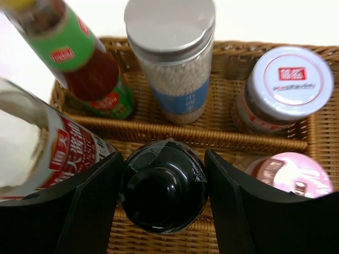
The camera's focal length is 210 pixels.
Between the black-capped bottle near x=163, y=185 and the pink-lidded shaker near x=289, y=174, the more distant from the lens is the pink-lidded shaker.
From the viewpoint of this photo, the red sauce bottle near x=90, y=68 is 15.7 cm away.
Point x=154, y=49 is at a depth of 12.2 cm.
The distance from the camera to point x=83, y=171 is 10.4 cm.
